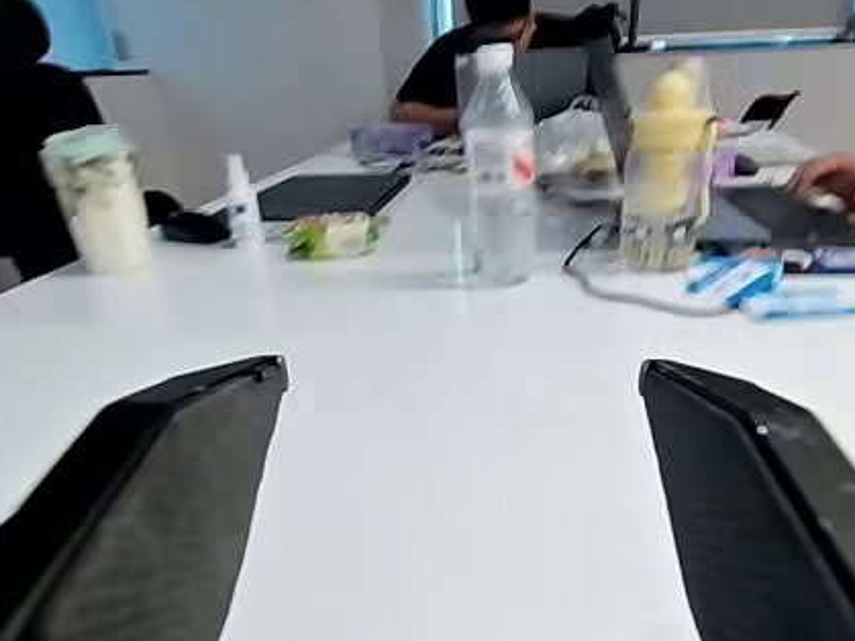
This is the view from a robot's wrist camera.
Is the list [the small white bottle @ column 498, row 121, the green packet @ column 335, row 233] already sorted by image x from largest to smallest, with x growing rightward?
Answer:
yes
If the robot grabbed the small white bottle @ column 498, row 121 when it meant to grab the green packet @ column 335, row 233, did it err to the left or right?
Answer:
right
